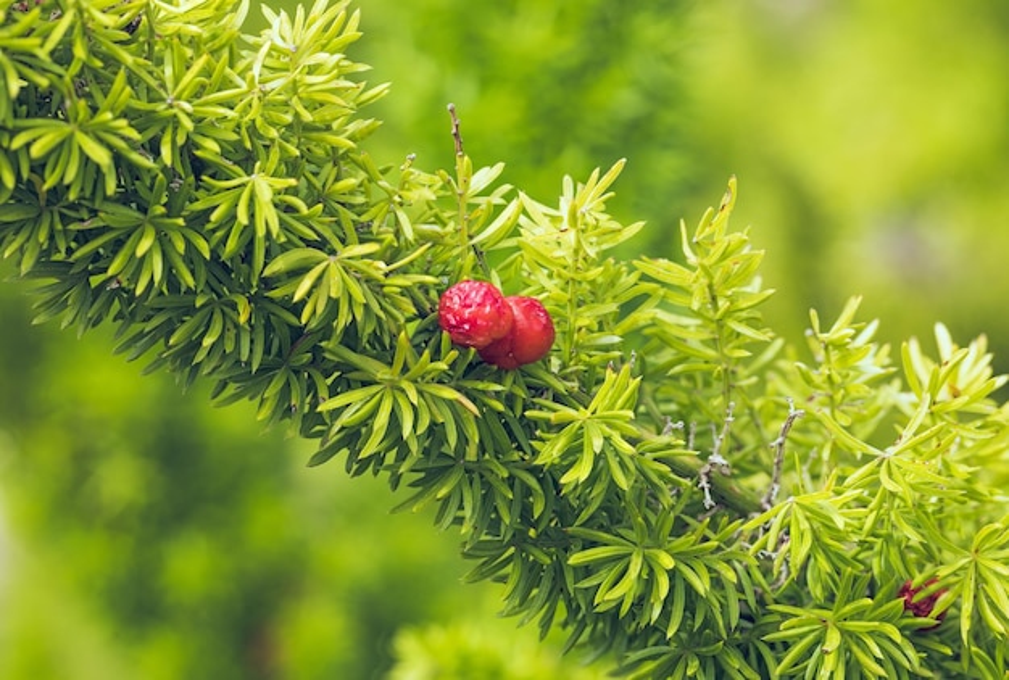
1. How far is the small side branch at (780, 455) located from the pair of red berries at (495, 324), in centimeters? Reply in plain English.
The distance of the small side branch at (780, 455) from the pair of red berries at (495, 324) is about 4.6 cm.
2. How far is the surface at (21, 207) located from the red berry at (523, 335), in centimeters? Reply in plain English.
The distance of the surface at (21, 207) from the red berry at (523, 335) is about 5.9 cm.
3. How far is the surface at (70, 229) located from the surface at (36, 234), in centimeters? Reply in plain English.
The distance of the surface at (70, 229) from the surface at (36, 234) is about 0.5 cm.
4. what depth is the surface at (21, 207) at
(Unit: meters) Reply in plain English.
From the viewpoint of this photo, the surface at (21, 207) is 0.204 m away.
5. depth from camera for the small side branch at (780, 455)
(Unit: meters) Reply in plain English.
Along the camera's viewing axis, the small side branch at (780, 455) is 0.236 m out.
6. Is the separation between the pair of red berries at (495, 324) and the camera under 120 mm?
No.
